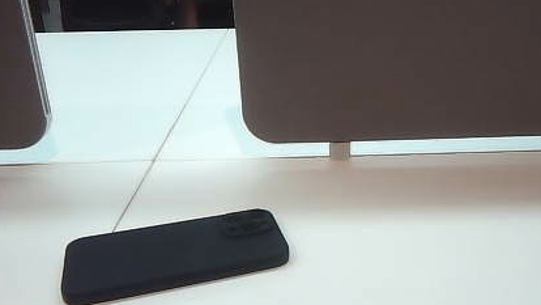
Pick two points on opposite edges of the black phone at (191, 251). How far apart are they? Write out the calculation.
Physical span ≈ 15.9 cm
Opposite edges: (63, 275), (282, 235)
Apparent span = sqrt((282 - 63)^2 + (275 - 235)^2) = 223 px
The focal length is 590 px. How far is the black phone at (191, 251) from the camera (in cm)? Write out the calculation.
Distance from the camera = focal length * physical span / apparent span = 590 * 15.9 / 223 = 42.1 cm
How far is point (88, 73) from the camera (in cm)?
96.9
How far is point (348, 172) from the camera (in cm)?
60.2
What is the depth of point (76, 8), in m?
2.776
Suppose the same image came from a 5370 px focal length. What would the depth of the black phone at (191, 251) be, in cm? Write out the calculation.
Distance from the camera = focal length * physical span / apparent span = 5370 * 15.9 / 223 = 382.9 cm
